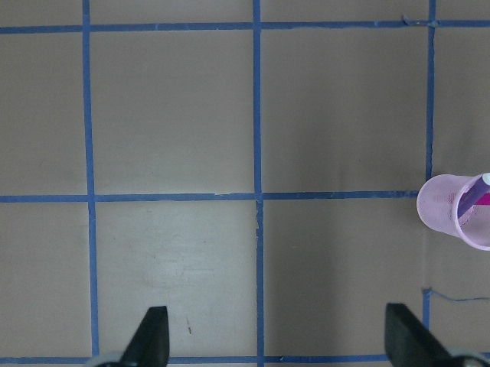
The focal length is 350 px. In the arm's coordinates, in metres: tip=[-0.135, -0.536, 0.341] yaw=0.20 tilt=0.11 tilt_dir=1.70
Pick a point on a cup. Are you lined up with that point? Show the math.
Cup: at (447, 217)
Where the gripper would land: (256, 224)
Error right in the picture ≈ 0.229 m
Error up in the picture ≈ 0.013 m
Picture right, in the arm's axes = (cos(yaw), sin(yaw)) = (cos(0.20), sin(0.20)) = (0.980, 0.199)
Picture up, in the arm's axes = (-sin(yaw), cos(yaw)) = (-0.199, 0.980)
Move = error right × picture right + error up × picture up = 0.229 × (0.980, 0.199) + 0.013 × (-0.199, 0.980) = (0.222, 0.058) m
Goal = tip + move = (-0.135, -0.536) + (0.222, 0.058) = (0.087, -0.478) m
Length of the move = √(0.222² + 0.058²) = 0.229 m
Lined up (within 0.02 m)? 0.229 ≥ 0.02, so no
